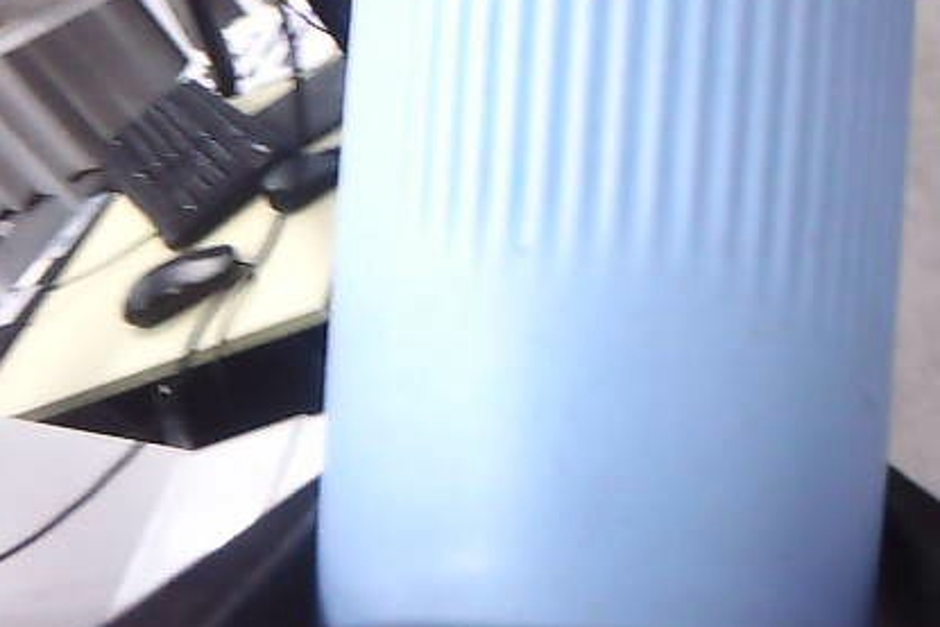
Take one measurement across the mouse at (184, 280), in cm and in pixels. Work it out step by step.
Physical size ≈ 10.5 cm
Endpoints: (124, 313), (234, 254)
Apparent size = √((234 − 124)² + (313 − 254)²) = 125 px
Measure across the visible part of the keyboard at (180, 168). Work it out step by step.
Physical size ≈ 14.4 cm
Endpoints: (139, 207), (240, 113)
Apparent size = √((240 − 139)² + (207 − 113)²) = 138 px
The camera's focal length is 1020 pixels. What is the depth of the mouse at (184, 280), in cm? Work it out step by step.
Distance = focal length × physical size ÷ apparent size = 1020 × 10.5 ÷ 125 = 85.7 cm
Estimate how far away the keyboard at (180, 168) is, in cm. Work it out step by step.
Distance = focal length × physical size ÷ apparent size = 1020 × 14.4 ÷ 138 = 106.4 cm
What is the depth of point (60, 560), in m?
0.644
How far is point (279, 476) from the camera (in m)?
0.650
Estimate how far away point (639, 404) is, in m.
0.083
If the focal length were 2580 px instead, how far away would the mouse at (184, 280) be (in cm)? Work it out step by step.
Distance = focal length × physical size ÷ apparent size = 2580 × 10.5 ÷ 125 = 216.7 cm
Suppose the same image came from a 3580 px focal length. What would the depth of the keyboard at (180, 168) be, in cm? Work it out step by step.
Distance = focal length × physical size ÷ apparent size = 3580 × 14.4 ÷ 138 = 373.6 cm
